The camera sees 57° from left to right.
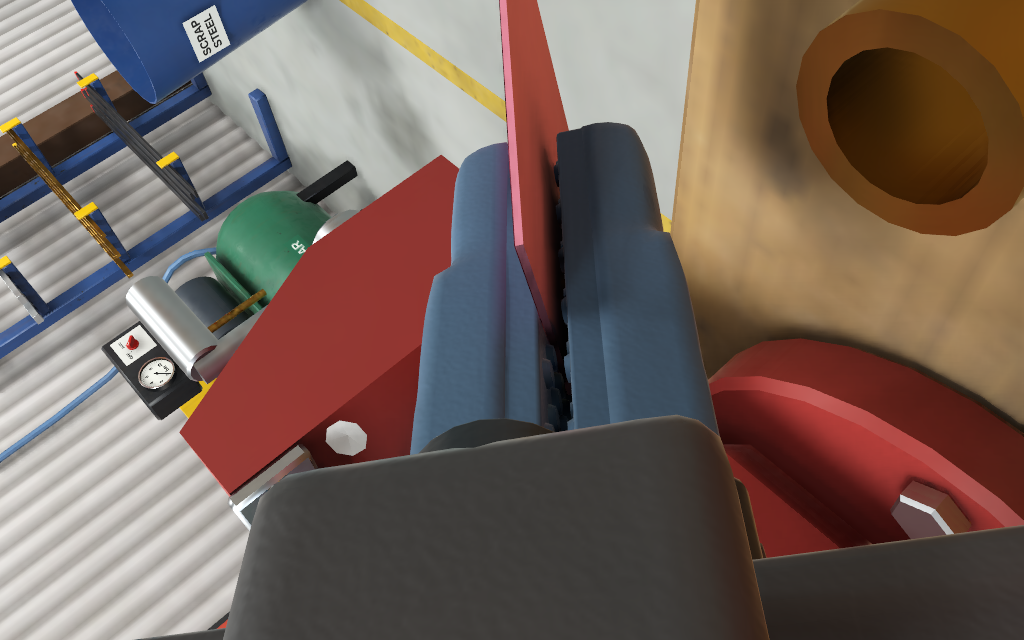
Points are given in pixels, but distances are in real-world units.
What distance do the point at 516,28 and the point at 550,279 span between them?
0.032m

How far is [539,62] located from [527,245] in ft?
0.189

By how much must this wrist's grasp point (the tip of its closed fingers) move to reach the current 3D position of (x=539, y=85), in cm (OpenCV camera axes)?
(-0.2, -1.5, 0.4)

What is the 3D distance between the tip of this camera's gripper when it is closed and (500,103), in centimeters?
223.0

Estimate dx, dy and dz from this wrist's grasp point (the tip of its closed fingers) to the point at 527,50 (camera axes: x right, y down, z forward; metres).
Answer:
(-0.004, -0.017, -0.005)

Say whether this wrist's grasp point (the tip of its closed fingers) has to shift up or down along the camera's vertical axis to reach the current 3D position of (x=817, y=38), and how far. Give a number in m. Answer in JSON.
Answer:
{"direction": "up", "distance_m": 0.031}

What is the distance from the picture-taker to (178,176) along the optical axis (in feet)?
11.773

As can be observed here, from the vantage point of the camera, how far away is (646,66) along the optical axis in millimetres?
1778

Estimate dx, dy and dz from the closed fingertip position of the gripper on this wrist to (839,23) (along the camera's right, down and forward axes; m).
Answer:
(0.049, -0.032, 0.033)

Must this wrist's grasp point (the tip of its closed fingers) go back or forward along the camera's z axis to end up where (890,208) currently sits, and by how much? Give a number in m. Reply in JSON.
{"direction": "forward", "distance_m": 0.050}

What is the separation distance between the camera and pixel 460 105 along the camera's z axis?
97.32 inches

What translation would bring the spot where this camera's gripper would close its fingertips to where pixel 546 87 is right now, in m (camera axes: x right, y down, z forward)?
(-0.001, -0.017, 0.015)

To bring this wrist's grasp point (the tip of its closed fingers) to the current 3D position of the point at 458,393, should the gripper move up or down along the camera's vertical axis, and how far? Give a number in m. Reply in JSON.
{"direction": "down", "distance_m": 0.024}

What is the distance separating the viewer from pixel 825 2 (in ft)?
0.688

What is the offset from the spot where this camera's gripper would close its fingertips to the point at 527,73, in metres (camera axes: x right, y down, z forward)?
(-0.004, -0.013, -0.010)

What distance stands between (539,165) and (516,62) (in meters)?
0.012

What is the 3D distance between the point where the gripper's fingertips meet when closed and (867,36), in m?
0.067

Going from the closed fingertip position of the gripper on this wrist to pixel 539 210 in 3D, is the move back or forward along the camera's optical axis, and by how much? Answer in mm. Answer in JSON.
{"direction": "back", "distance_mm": 23}

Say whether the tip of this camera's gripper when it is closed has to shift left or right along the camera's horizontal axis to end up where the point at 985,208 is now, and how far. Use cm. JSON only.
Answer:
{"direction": "right", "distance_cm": 7.3}

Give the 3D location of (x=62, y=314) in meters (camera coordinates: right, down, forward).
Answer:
(-1.732, -0.021, 3.661)
